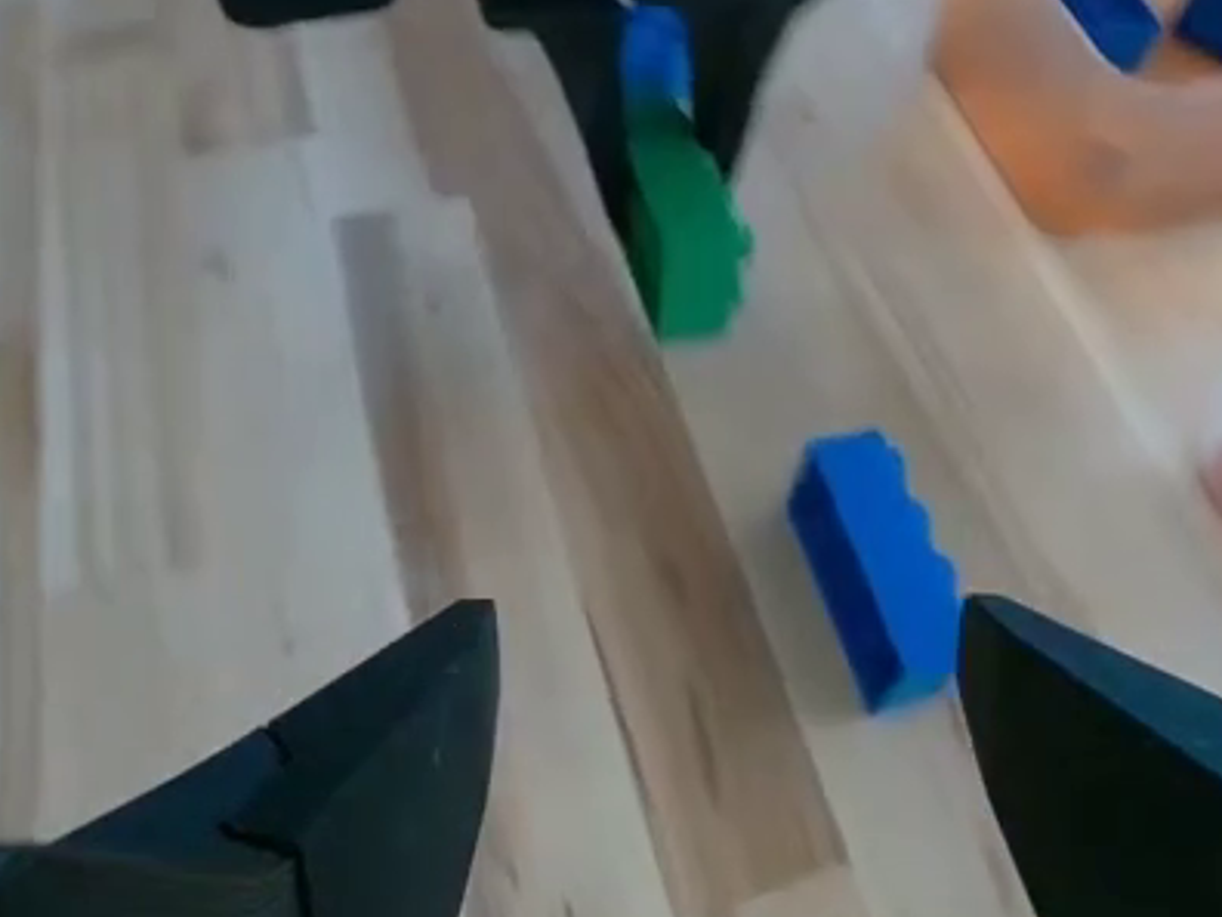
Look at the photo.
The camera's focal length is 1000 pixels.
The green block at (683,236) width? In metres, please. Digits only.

0.029

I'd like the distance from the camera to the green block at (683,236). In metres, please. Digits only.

0.258

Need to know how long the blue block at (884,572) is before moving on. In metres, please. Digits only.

0.067

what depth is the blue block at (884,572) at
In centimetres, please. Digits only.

23.9

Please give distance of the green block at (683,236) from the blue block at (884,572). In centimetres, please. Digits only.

9.9

